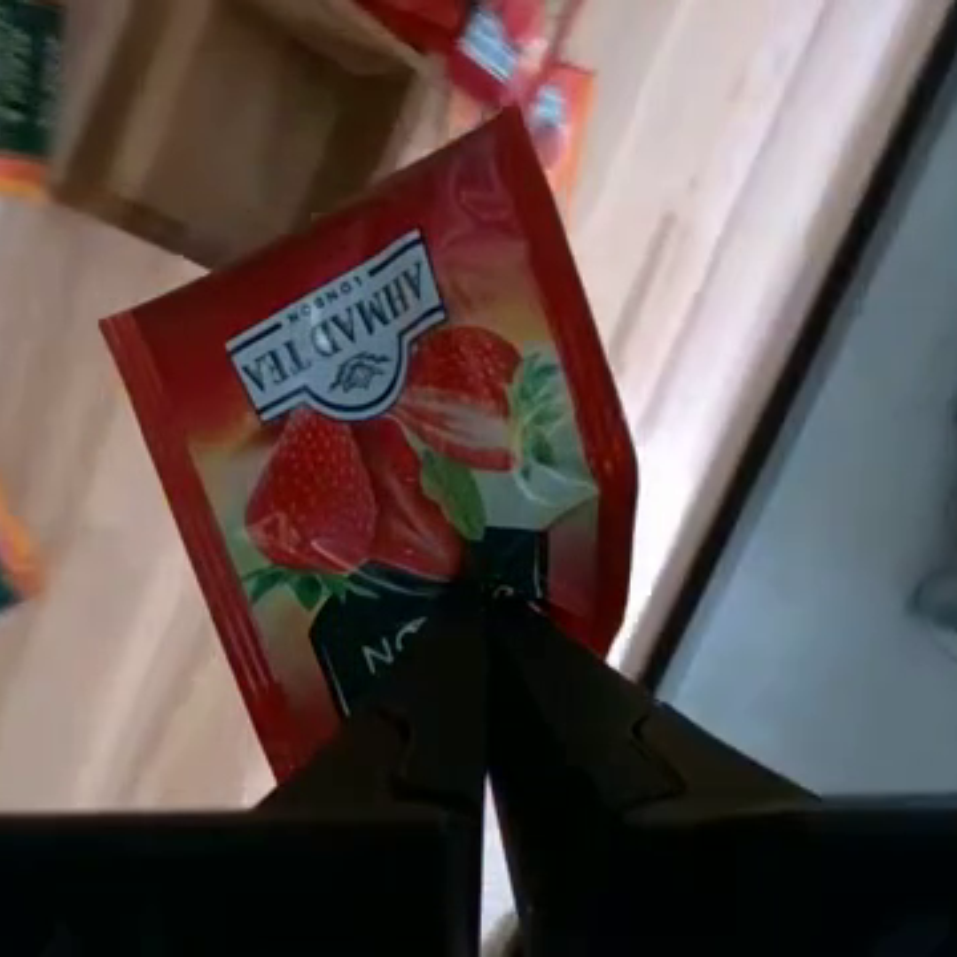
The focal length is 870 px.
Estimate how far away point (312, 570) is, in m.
0.109
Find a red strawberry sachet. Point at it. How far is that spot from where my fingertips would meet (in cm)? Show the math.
Where the fingertips would meet: at (497, 628), depth ≈ 10.9 cm
Red strawberry sachet: at (370, 384), depth ≈ 10.5 cm
Ahead = object depth - fingertip depth = 10.5 - 10.9 = -0.4 cm
Right of the fingertips ≈ -1.6 cm
Down from the fingertips ≈ -3.0 cm
Distance = √(ahead² + right² + down²) = √((-0.4)² + (-1.6)² + (-3.0)²) = 3.4 cm
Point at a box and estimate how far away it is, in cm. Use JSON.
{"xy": [256, 97], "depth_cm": 27.6}
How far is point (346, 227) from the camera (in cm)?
10.5
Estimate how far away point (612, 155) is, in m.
0.373
